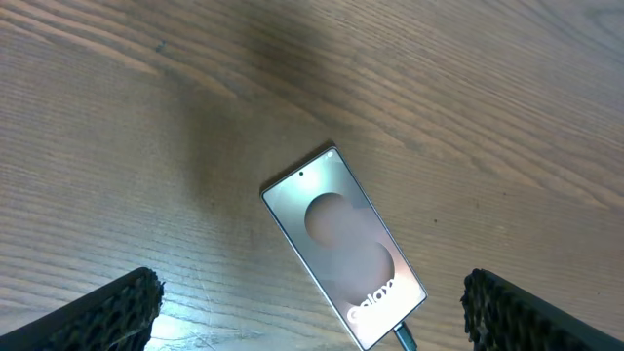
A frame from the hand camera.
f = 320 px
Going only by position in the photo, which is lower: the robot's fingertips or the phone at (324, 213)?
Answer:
the robot's fingertips
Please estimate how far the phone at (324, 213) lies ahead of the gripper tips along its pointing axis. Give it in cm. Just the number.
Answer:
15.4
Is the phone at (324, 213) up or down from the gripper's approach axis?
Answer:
down
